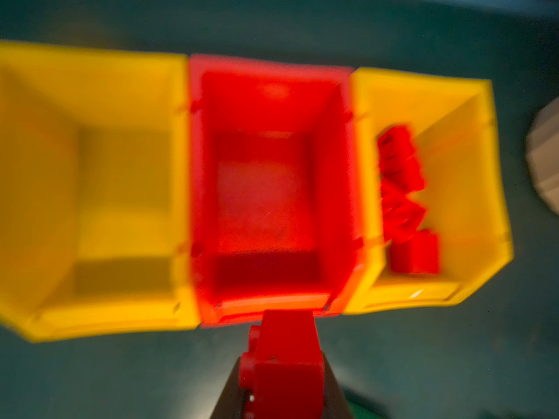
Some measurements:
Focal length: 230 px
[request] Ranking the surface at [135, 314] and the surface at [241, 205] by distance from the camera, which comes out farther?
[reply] the surface at [241, 205]
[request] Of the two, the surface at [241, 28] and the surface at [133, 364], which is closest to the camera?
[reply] the surface at [133, 364]
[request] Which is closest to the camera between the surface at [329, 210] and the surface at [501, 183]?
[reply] the surface at [329, 210]
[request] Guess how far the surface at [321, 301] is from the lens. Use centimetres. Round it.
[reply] 19 centimeters
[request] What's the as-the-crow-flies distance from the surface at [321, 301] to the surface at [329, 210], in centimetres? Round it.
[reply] 7 centimeters
